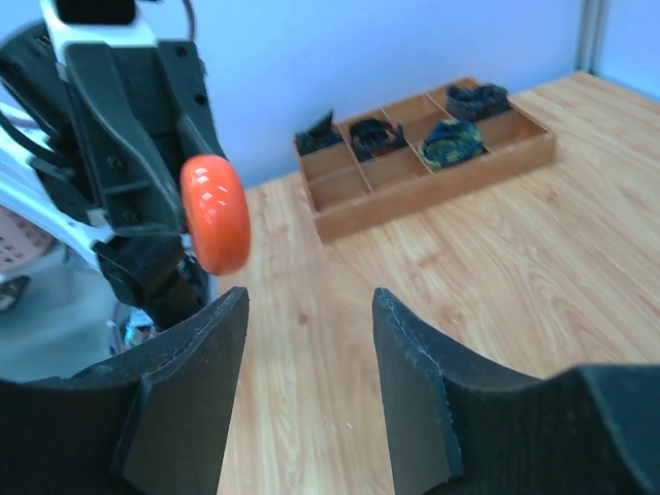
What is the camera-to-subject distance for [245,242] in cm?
15.1

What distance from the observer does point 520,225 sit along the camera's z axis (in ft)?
1.618

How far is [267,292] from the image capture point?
0.531 meters

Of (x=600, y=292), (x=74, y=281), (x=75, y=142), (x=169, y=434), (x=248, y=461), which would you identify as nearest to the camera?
(x=169, y=434)

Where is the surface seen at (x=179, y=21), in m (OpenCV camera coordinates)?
(-0.220, -0.335, 0.595)

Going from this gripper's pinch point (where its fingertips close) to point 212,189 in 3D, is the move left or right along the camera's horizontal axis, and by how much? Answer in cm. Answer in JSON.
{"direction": "left", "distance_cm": 3.5}

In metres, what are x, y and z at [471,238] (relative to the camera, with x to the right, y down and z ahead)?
(0.181, -0.008, 0.500)

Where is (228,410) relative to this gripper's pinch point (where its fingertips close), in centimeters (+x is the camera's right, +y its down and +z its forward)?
(-2.3, 3.0, -2.9)

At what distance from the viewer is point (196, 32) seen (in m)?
0.608

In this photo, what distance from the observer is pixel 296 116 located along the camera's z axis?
72.3 cm

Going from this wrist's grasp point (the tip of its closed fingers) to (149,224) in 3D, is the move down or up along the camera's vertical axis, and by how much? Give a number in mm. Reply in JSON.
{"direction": "up", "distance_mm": 30}

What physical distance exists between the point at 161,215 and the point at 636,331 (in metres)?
0.407

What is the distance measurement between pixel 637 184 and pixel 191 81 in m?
0.531

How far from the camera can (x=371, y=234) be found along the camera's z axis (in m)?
0.557

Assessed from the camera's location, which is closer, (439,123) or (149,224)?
(149,224)

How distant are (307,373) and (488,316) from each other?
0.197m

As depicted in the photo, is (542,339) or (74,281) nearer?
(542,339)

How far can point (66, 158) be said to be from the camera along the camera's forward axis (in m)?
0.306

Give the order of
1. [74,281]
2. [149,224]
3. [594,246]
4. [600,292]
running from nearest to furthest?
[149,224] → [600,292] → [594,246] → [74,281]

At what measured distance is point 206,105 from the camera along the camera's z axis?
22.0cm

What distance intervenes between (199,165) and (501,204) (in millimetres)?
470

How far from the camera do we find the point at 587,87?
681mm

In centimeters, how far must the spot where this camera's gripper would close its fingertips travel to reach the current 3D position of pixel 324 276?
37.4

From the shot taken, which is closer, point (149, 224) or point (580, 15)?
point (149, 224)

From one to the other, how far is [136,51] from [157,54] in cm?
1.1

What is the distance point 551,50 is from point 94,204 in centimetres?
79.7

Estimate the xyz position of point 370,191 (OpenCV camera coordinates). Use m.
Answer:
(0.061, -0.075, 0.562)
